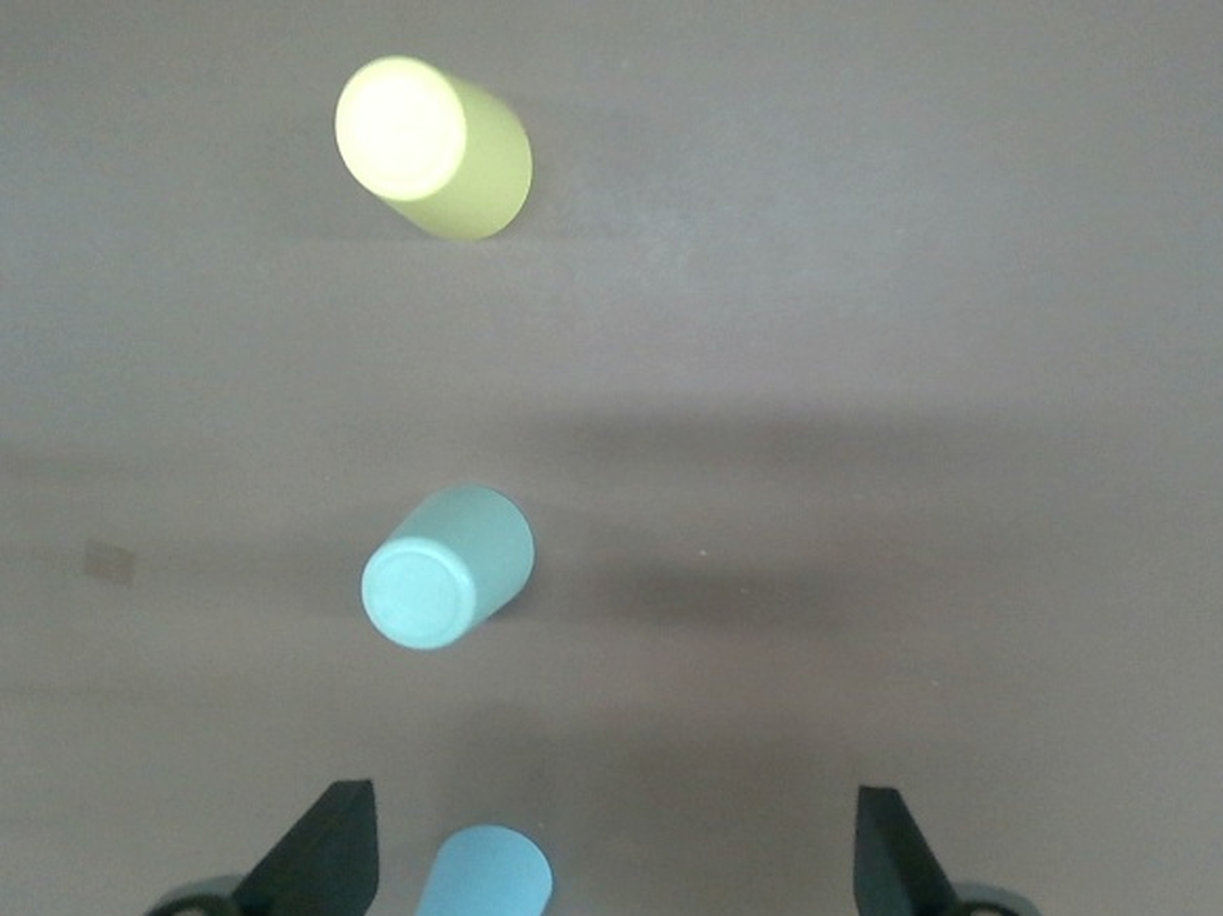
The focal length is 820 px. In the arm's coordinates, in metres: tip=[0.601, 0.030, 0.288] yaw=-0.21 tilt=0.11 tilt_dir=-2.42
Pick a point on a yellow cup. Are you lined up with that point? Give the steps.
Yellow cup: pixel (428, 142)
Spot straight below the gripper: (688, 508)
Offset right in the picture ≈ -0.103 m
Offset up in the picture ≈ 0.174 m
Picture right, in the arm's axes = (cos(yaw), sin(yaw)) = (cos(-0.21), sin(-0.21)) = (0.978, -0.208)
Picture up, in the arm's axes = (-sin(yaw), cos(yaw)) = (0.208, 0.978)
Move = offset right × picture right + offset up × picture up = -0.103 × (0.978, -0.208) + 0.174 × (0.208, 0.978) = (-0.065, 0.192) m
Target = tip + move = (0.601, 0.030) + (-0.065, 0.192) = (0.536, 0.222) m
Length of the move = √((-0.065)² + 0.192²) = 0.203 m
Lined up (within 0.02 m)? 0.203 ≥ 0.02, so no
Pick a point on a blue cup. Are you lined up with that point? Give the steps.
Blue cup: pixel (455, 563)
Spot straight below the gripper: (688, 508)
Offset right in the picture ≈ -0.105 m
Offset up in the picture ≈ -0.008 m
Picture right, in the arm's axes = (cos(yaw), sin(yaw)) = (cos(-0.21), sin(-0.21)) = (0.978, -0.208)
Picture up, in the arm's axes = (-sin(yaw), cos(yaw)) = (0.208, 0.978)
Move = offset right × picture right + offset up × picture up = -0.105 × (0.978, -0.208) + (-0.008) × (0.208, 0.978) = (-0.104, 0.014) m
Target = tip + move = (0.601, 0.030) + (-0.104, 0.014) = (0.497, 0.044) m
Length of the move = √((-0.104)² + 0.014²) = 0.105 m
Lined up (within 0.02 m)? 0.105 ≥ 0.02, so no
